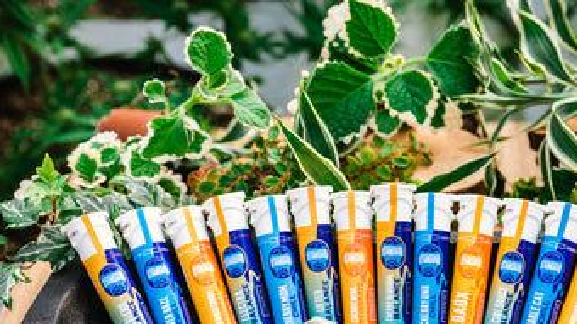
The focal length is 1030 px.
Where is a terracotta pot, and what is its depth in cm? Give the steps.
Location: (126, 121)
Edges: (95, 128), (160, 112)
Span in pixels = √((160 − 95)² + (128 − 112)²) = 67 px
Physical span ≈ 5.5 cm
Depth = focal length × physical span / span in pixels = 1030 × 5.5 / 67 = 84.6 cm
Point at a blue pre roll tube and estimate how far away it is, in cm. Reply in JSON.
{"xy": [280, 268], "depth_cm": 68.8}
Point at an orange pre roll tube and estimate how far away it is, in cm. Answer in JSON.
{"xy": [470, 268], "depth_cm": 68.9}
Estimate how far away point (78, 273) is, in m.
0.673
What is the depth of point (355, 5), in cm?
76.6
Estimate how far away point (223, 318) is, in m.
0.690
